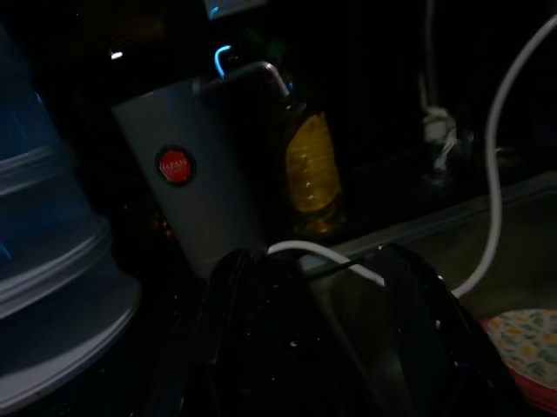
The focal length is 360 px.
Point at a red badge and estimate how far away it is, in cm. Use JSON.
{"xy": [175, 164], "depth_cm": 37.7}
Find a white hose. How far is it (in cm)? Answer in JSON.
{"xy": [471, 282], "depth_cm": 46.6}
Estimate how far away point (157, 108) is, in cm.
35.6
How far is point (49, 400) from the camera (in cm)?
32.4
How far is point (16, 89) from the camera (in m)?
0.378
